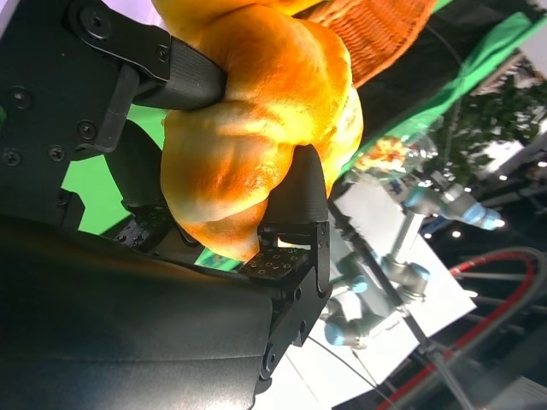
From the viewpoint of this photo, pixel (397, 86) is 90.9cm away.
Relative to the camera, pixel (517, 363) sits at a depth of 296.2cm.
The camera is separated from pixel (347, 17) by 41.2cm.
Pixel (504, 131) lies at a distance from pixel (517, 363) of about 244.9cm.
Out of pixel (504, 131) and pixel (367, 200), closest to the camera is pixel (367, 200).
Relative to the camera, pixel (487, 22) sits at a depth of 92.3cm.
